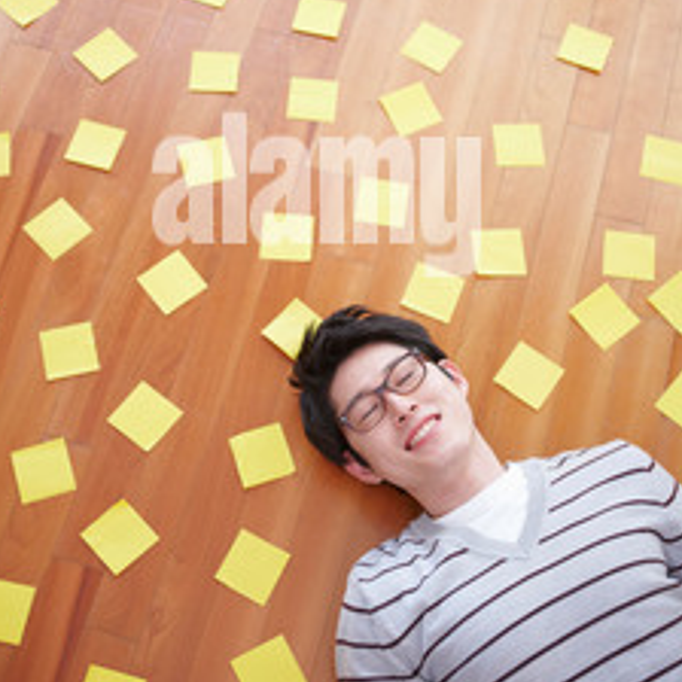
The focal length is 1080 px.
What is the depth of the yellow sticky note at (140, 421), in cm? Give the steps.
Edge pixels: (163, 395), (126, 439)
Actual size: about 9.8 cm
Apparent size = sqrt((163 - 126)^2 + (439 - 395)^2) = 57 px
Depth = focal length * actual size / apparent size = 1080 * 9.8 / 57 = 185.7 cm
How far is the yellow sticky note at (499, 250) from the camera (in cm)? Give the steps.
Edge pixels: (473, 253), (525, 253)
Actual size: about 9.5 cm
Apparent size = 525 - 473 = 52 px
Depth = focal length * actual size / apparent size = 1080 * 9.5 / 52 = 197.3 cm
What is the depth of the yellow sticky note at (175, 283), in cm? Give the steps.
Edge pixels: (150, 300), (193, 267)
Actual size: about 9.9 cm
Apparent size = sqrt((193 - 150)^2 + (300 - 267)^2) = 54 px
Depth = focal length * actual size / apparent size = 1080 * 9.9 / 54 = 198.0 cm
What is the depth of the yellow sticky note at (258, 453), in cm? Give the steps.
Edge pixels: (234, 465), (290, 448)
Actual size: about 9.9 cm
Apparent size = sqrt((290 - 234)^2 + (465 - 448)^2) = 59 px
Depth = focal length * actual size / apparent size = 1080 * 9.9 / 59 = 181.2 cm
